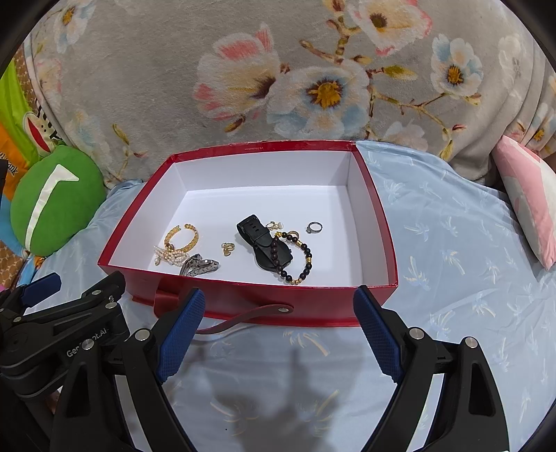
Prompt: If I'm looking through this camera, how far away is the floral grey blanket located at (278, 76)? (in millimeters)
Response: approximately 323 mm

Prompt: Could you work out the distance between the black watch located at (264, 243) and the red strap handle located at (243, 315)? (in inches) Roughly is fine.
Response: approximately 4 in

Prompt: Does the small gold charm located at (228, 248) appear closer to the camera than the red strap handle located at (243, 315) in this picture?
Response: no

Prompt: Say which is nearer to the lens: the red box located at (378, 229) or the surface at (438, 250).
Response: the red box located at (378, 229)

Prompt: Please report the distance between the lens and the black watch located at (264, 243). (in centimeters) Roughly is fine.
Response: approximately 27 cm

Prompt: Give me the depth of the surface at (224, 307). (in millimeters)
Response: approximately 214 mm

